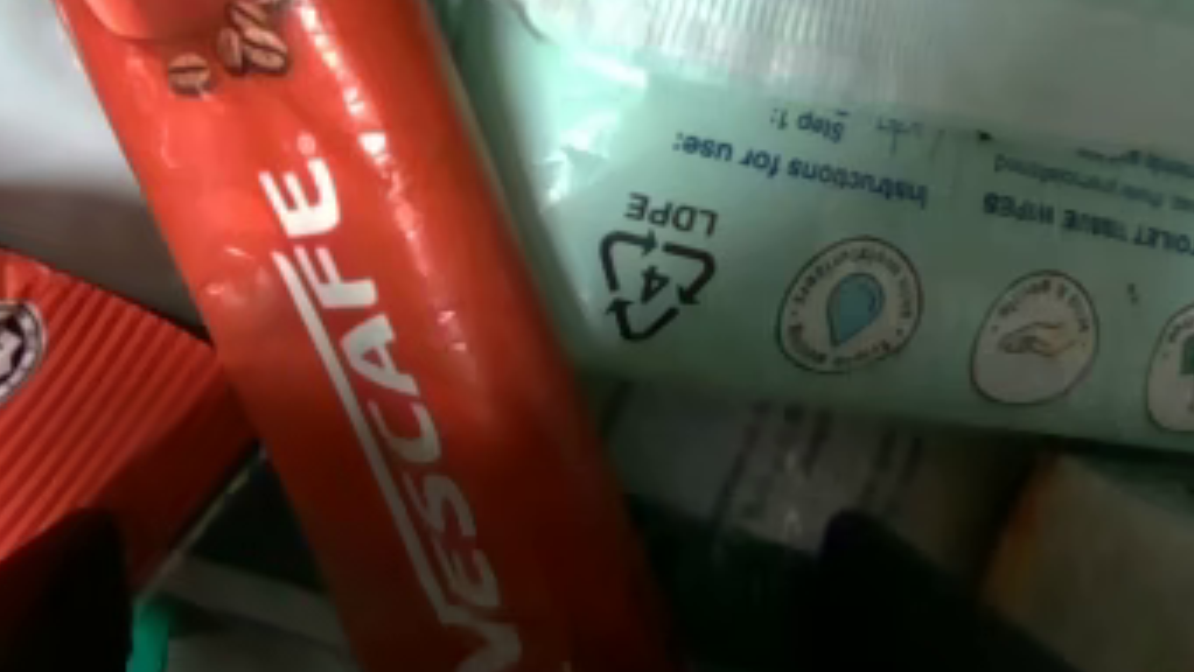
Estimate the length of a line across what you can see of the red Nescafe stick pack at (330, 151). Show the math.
Actual size ≈ 2.3 cm
Opposite edges: (164, 228), (457, 93)
Apparent size = √((457 - 164)² + (228 - 93)²) = 323 px
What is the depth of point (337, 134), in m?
0.074
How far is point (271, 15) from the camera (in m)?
0.073
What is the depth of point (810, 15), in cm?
8.6
